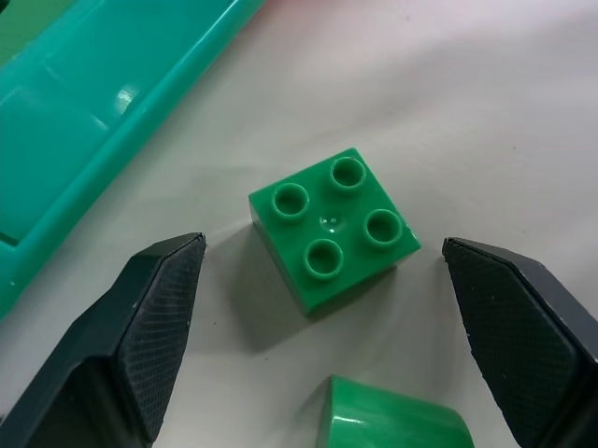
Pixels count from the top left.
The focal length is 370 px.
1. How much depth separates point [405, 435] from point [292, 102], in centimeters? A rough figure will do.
4 cm
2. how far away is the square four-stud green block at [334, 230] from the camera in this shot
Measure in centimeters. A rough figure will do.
9 cm
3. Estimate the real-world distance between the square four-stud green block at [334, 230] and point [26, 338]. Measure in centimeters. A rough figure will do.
8 cm
